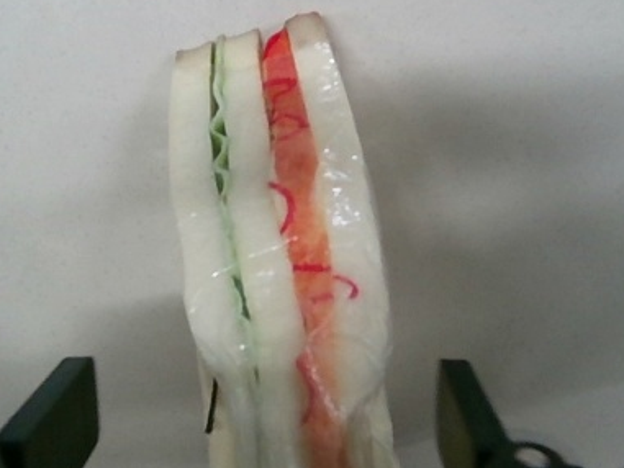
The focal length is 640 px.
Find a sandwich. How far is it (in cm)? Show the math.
Position in the image: (284, 262)
Opposite edges: (184, 302), (386, 279)
Span in pixels = sqrt((386 - 184)^2 + (302 - 279)^2) = 203 px
Physical span: about 4.6 cm
Depth = focal length * physical span / span in pixels = 640 * 4.6 / 203 = 14.5 cm
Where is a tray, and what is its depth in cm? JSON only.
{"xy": [577, 97], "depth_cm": 20.3}
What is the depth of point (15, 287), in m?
0.21
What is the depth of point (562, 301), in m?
0.22
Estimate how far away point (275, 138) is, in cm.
16.3
